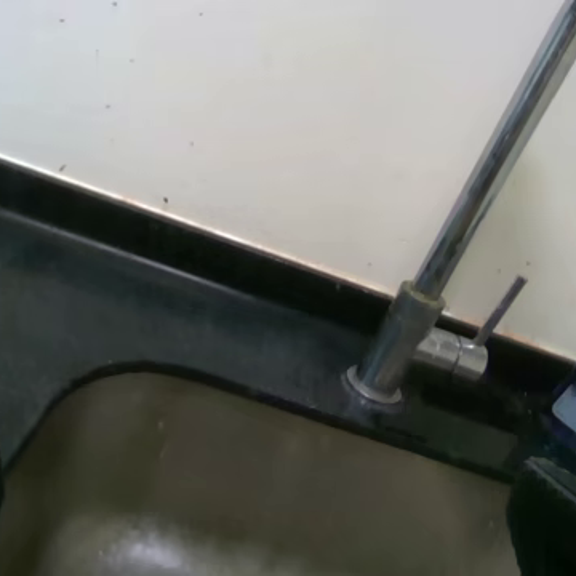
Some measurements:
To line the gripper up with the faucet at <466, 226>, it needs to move 14.4 centimeters to the right.
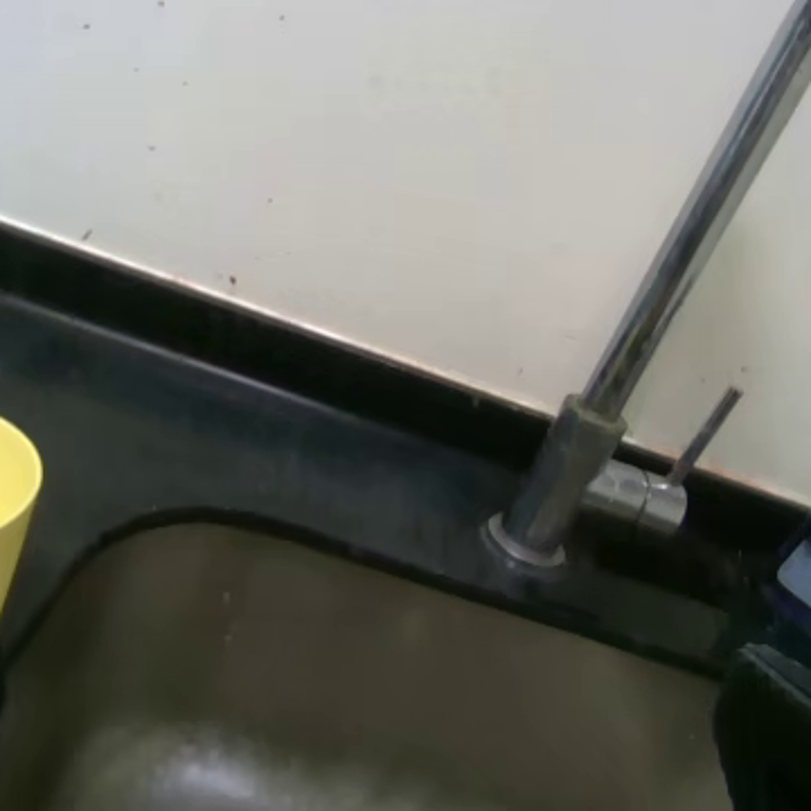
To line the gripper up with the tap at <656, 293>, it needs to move 14.2 centimeters to the right.
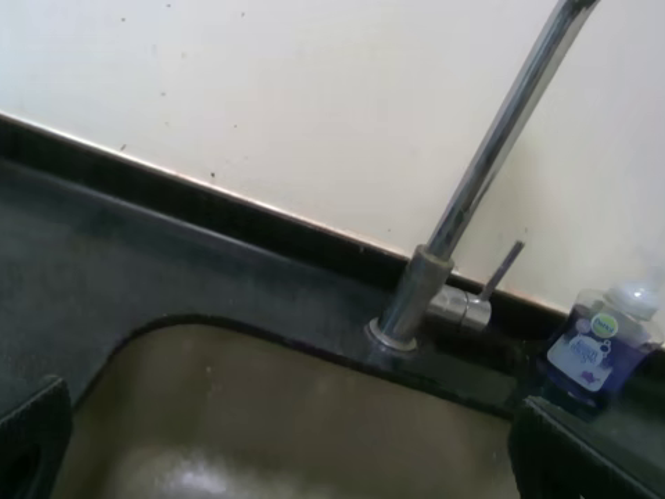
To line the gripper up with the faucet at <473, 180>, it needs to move 14.2 centimeters to the right.
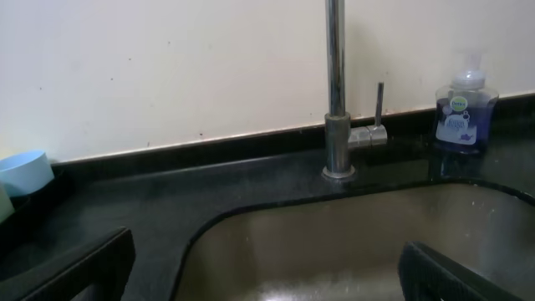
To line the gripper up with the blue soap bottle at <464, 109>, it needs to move 29.5 centimeters to the right.
